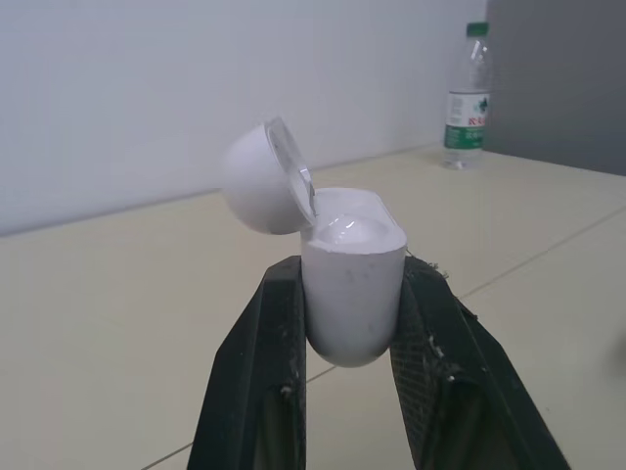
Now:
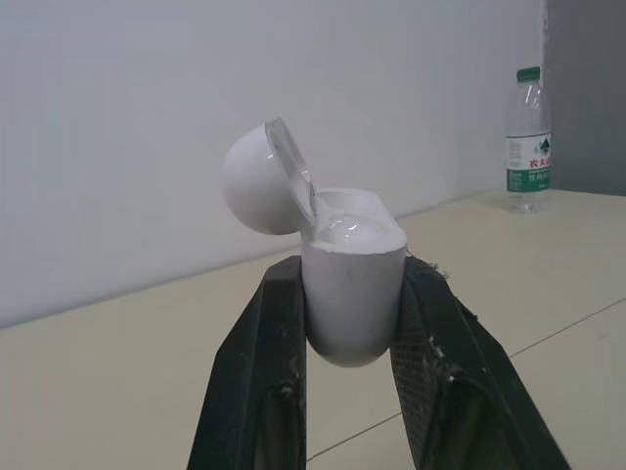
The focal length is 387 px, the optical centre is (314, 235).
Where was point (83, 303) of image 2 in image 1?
out of view
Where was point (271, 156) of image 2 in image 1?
moved
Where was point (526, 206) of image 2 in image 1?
[460, 163]
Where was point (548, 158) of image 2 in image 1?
[485, 117]
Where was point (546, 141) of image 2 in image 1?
[485, 100]
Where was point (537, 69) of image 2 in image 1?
[486, 24]
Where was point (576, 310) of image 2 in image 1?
[510, 259]
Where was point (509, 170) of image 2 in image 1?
[448, 126]
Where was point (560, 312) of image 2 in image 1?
[497, 261]
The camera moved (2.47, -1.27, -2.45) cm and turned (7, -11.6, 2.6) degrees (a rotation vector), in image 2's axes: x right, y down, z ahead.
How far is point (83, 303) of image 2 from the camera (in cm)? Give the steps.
Same point in image 1: out of view, so can't triangulate
Estimated depth ≈ 54.7 cm
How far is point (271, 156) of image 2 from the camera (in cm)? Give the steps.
Same point in image 1: it moved, so can't triangulate
Estimated depth ≈ 6.6 cm
